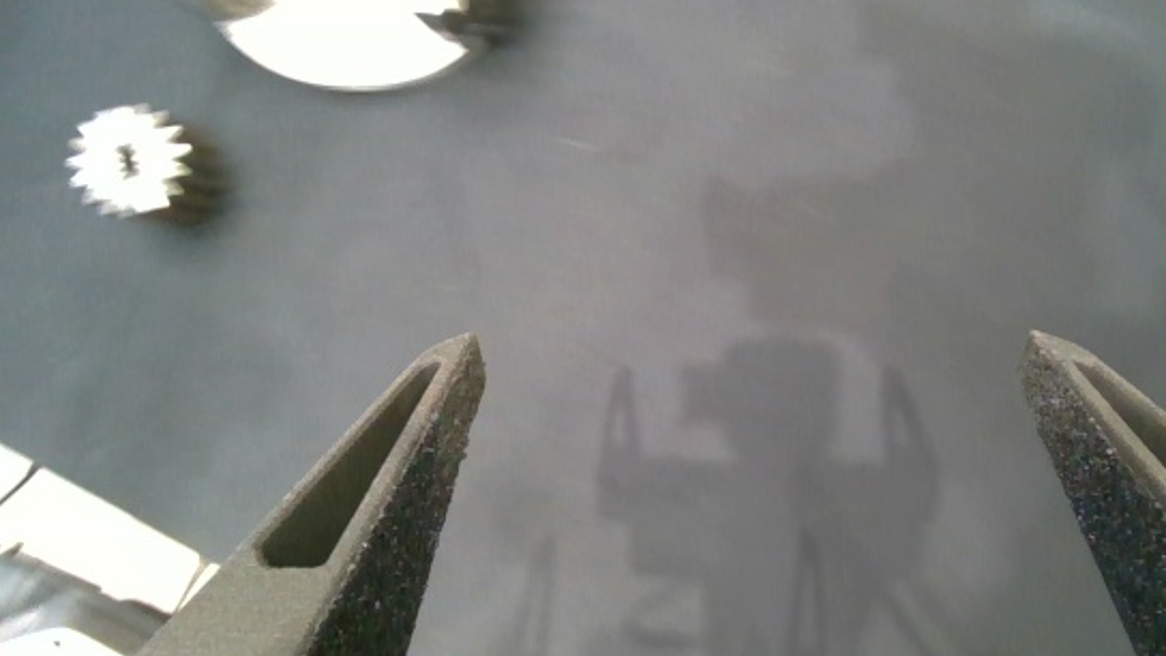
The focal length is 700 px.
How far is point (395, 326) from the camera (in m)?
0.286
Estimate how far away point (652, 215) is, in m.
0.269
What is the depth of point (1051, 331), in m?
0.254
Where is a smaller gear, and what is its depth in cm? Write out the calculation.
Pixel: (146, 174)
Opposite edges: (140, 214), (149, 107)
Span in the image = √((149 - 140)² + (214 - 107)²) = 107 px
Physical span ≈ 4.1 cm
Distance = focal length × physical span / span in the image = 700 × 4.1 / 107 = 26.8 cm
